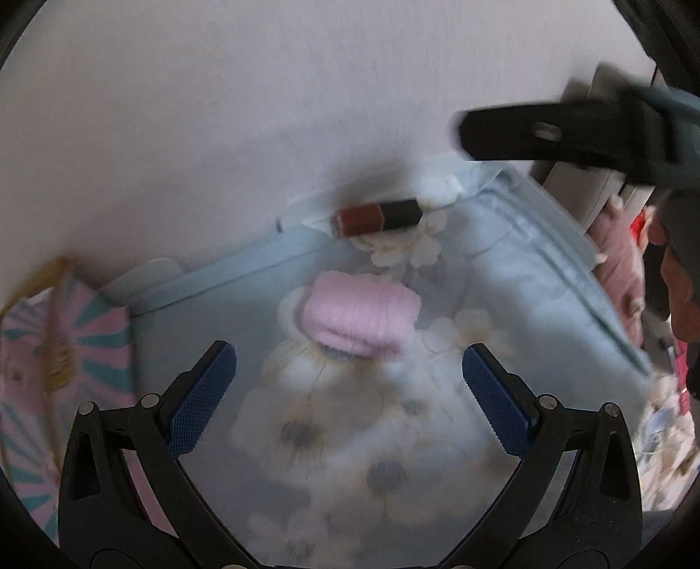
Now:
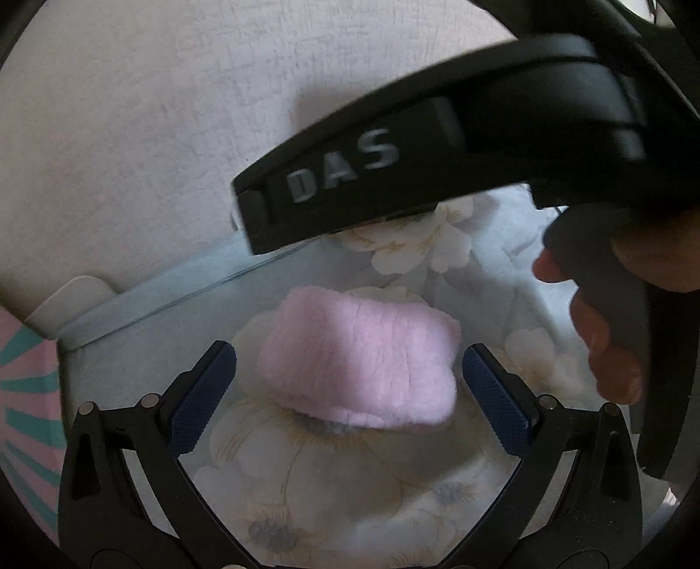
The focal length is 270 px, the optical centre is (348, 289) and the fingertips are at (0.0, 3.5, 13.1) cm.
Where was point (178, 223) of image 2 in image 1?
[239, 226]
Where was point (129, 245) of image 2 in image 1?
[199, 239]
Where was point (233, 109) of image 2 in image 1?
[288, 156]
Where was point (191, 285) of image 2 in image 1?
[246, 268]
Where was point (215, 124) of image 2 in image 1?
[274, 165]
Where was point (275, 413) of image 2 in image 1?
[307, 347]
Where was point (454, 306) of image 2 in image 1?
[423, 289]
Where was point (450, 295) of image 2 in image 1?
[421, 282]
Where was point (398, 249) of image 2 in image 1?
[389, 250]
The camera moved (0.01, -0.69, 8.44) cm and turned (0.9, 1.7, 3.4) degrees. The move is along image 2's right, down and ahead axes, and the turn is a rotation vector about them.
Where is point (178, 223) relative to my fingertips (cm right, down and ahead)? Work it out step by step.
In image 1: (239, 226)
Lens distortion: too large to triangulate
Estimated depth ≈ 16.7 cm
Right of the camera ≈ -12.6 cm
Down from the camera ≈ -4.9 cm
From the fingertips = (right, down, depth) - fingertips = (-12.6, -4.9, 16.7) - (0.0, 3.5, 13.1) = (-12.6, -8.4, 3.6) cm
Is that point where the fingertips would close? no
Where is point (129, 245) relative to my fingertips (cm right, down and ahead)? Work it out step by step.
In image 1: (199, 239)
Lens distortion: too large to triangulate
Estimated depth ≈ 14.9 cm
Right of the camera ≈ -16.3 cm
Down from the camera ≈ -3.3 cm
From the fingertips = (right, down, depth) - fingertips = (-16.3, -3.3, 14.9) - (0.0, 3.5, 13.1) = (-16.3, -6.8, 1.8) cm
Is that point where the fingertips would close? no
